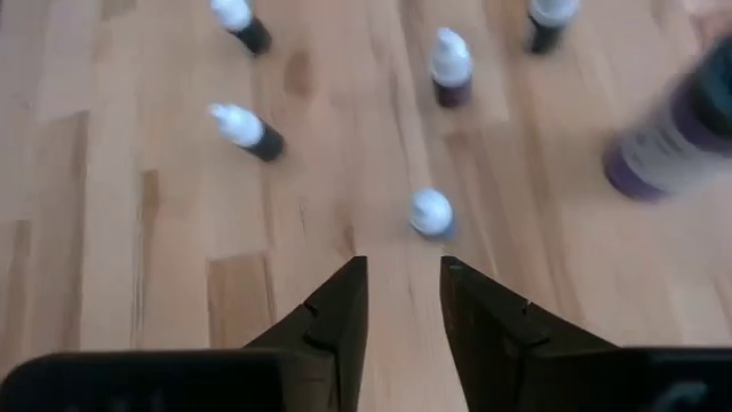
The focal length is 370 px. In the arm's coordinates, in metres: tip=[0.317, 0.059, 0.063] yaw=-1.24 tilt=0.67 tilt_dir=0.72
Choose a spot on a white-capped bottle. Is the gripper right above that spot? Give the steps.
White-capped bottle: pixel (431, 212)
Where the gripper would land: (433, 282)
Error right in the picture ~ 0.005 m
Error up in the picture ~ 0.025 m
Picture right, in the arm's axes = (cos(yaw), sin(yaw)) = (cos(-1.24), sin(-1.24)) = (0.325, -0.946)
Picture up, in the arm's axes = (-sin(yaw), cos(yaw)) = (0.946, 0.325)
Move = error right * picture right + error up * picture up = 0.005 * (0.325, -0.946) + 0.025 * (0.946, 0.325) = (0.025, 0.003) m
Goal = tip + move = (0.317, 0.059) + (0.025, 0.003) = (0.342, 0.062) m
Distance to move = sqrt(0.025**2 + 0.003**2) = 0.025 m
Lined up (within 0.02 m)? 0.025 >= 0.02, so no
